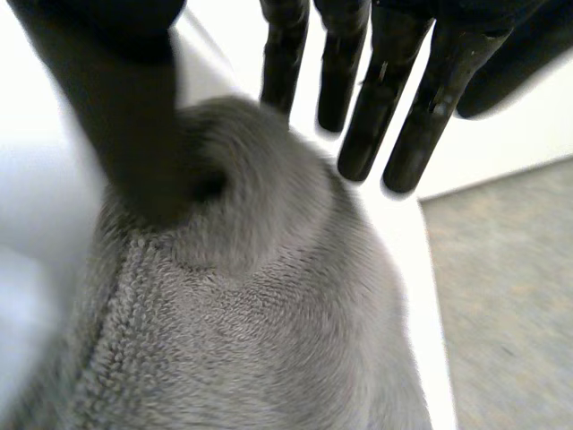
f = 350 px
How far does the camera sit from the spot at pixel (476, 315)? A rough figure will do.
Approx. 63 centimetres
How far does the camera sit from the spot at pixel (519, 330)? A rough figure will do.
Approx. 58 centimetres
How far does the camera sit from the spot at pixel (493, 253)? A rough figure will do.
Approx. 68 centimetres
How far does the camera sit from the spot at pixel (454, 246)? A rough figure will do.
Approx. 73 centimetres
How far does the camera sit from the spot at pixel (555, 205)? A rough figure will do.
Approx. 66 centimetres
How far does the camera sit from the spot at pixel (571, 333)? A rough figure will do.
Approx. 54 centimetres
